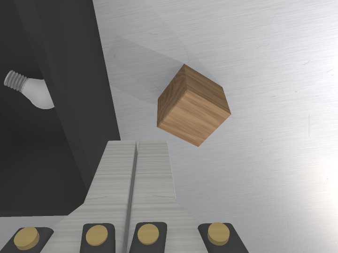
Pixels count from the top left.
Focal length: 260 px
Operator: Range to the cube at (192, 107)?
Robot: 16.6 cm
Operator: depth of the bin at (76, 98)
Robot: 12.6 cm
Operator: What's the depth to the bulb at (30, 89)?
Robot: 17.5 cm
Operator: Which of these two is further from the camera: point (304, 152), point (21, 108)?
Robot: point (304, 152)
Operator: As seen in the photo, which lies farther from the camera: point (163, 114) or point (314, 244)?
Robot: point (314, 244)
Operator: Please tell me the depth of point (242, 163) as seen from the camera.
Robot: 25.6 cm
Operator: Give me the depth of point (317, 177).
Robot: 27.1 cm
